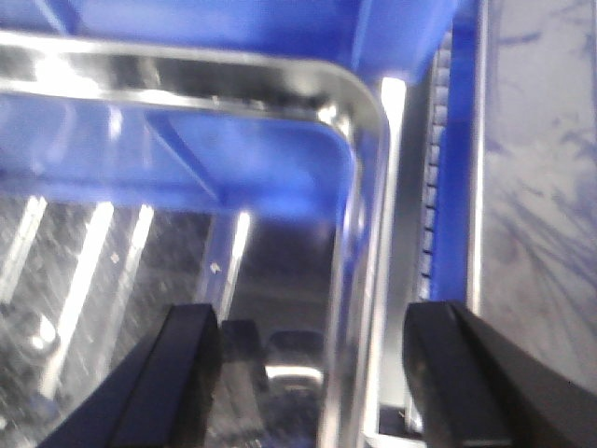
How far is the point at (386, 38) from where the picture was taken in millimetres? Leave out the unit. 203
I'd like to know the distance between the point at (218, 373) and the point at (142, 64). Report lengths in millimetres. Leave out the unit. 145
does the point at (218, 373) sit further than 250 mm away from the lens No
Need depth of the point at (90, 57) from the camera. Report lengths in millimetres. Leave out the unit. 206
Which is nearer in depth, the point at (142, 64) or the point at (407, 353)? point at (407, 353)
